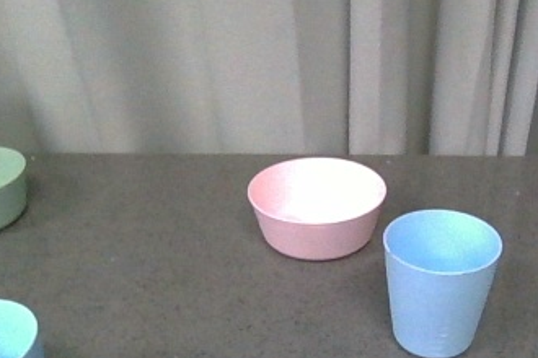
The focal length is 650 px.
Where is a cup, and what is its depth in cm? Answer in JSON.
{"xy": [440, 251], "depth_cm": 46.2}
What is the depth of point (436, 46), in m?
0.671
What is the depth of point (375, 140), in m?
0.719
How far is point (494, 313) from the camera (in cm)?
48.8
